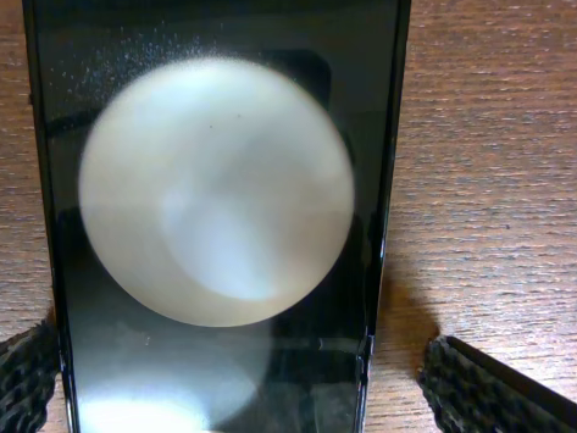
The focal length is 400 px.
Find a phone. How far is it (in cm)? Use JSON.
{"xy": [164, 373], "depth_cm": 9.7}
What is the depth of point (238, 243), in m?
0.089
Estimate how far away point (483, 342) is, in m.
0.097
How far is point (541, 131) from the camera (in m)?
0.086
